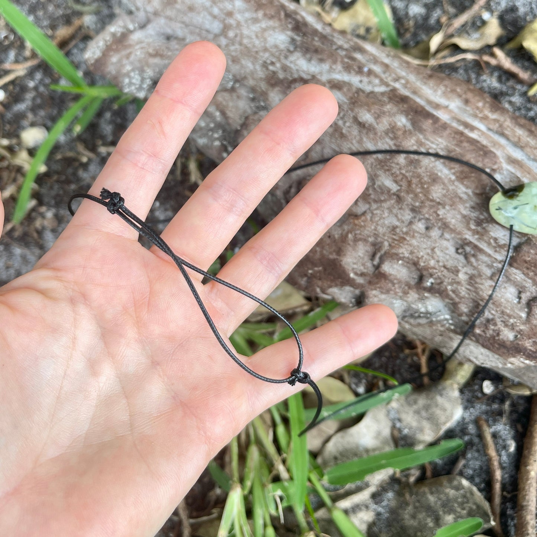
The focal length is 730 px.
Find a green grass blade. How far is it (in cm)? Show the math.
Position in the image: (388, 462)
Endpoints: (324, 478), (464, 445)
Apparent size = √((464 - 324)² + (478 - 445)²) = 144 px
Physical size ≈ 7.8 cm
Depth = focal length · physical size / apparent size = 730 · 7.8 / 144 = 39.5 cm
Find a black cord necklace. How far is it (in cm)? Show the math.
Position in the image: (296, 375)
Endpoints: (71, 213), (505, 268)
Apparent size = √((505 - 71)² + (268 - 213)²) = 437 px
Physical size ≈ 20.3 cm
Depth = focal length · physical size / apparent size = 730 · 20.3 / 437 = 33.9 cm
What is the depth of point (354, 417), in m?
0.424
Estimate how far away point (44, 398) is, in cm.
31.1
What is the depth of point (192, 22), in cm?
40.2
